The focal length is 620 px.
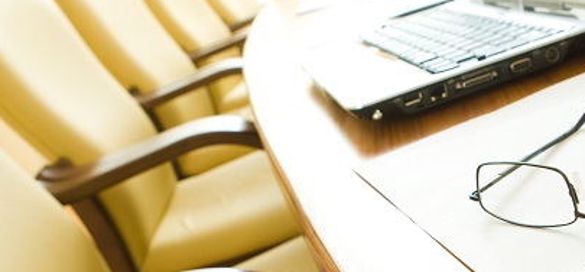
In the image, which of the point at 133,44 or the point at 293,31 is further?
the point at 133,44

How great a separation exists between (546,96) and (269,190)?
725 millimetres

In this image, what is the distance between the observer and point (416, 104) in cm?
61

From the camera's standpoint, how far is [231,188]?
1314 mm

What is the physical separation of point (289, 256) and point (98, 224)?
1.09 feet

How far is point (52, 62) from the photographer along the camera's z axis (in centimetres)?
120

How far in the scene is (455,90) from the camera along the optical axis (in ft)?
2.03

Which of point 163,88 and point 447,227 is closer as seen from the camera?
point 447,227

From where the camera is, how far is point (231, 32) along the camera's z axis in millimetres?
2770

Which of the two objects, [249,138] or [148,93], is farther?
[148,93]

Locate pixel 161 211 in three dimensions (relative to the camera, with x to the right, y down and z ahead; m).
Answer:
(-0.26, 0.15, 1.27)

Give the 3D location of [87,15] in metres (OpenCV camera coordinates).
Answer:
(-0.49, -0.29, 1.54)

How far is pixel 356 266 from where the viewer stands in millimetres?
408

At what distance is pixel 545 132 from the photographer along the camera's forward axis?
49cm

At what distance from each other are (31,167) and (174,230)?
2074mm

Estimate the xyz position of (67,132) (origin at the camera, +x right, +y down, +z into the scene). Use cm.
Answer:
(-39, -1, 110)

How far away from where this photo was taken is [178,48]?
2038 mm

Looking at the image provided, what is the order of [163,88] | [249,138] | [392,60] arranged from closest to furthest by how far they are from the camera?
[392,60]
[249,138]
[163,88]

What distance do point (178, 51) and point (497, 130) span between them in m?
1.60

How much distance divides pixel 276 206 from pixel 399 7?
425mm

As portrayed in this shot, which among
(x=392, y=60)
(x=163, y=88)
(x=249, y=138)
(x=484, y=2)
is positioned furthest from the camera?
(x=163, y=88)

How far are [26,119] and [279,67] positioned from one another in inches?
16.9

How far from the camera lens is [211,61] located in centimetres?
232
